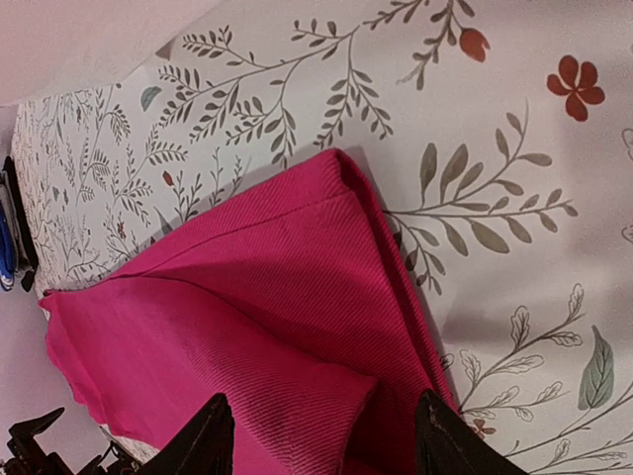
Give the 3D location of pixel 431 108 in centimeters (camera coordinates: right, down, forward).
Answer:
(3.3, -3.7, 9.0)

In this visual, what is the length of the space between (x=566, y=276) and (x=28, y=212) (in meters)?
0.721

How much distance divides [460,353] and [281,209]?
0.268 ft

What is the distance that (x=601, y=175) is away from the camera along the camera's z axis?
0.224 feet

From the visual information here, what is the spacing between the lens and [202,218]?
0.144m

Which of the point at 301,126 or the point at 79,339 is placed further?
the point at 79,339

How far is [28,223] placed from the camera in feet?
1.586

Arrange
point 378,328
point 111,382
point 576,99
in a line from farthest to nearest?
point 111,382 → point 378,328 → point 576,99

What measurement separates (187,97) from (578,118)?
0.155 m

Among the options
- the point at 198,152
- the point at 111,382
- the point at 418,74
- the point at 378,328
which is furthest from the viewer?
the point at 111,382

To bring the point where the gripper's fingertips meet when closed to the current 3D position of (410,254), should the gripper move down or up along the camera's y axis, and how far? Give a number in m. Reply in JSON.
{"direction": "up", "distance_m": 0.046}

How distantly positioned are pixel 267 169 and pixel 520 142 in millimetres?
90

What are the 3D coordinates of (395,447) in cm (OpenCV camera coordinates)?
(3.2, 8.8, 11.9)

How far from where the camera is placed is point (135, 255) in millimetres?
214

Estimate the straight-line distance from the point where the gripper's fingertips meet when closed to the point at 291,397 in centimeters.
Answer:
1.8

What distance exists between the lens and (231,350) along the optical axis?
0.129m

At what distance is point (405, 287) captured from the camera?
107 mm

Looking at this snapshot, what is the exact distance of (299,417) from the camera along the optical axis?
10.2 centimetres

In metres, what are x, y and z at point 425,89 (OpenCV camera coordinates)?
(0.032, -0.043, 0.089)

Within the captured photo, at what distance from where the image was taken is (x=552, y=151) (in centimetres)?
7.5

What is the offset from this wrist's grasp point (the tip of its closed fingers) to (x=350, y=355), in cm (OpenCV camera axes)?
(1.1, -0.7, 2.7)

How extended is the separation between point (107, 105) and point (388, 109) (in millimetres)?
197

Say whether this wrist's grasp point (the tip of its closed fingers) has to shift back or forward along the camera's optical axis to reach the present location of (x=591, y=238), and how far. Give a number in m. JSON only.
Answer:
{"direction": "back", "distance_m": 0.019}

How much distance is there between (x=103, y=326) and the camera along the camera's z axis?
28.8cm

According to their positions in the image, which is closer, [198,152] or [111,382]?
[198,152]

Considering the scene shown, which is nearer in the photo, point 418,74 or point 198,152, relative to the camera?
point 418,74

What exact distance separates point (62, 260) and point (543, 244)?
1.609 ft
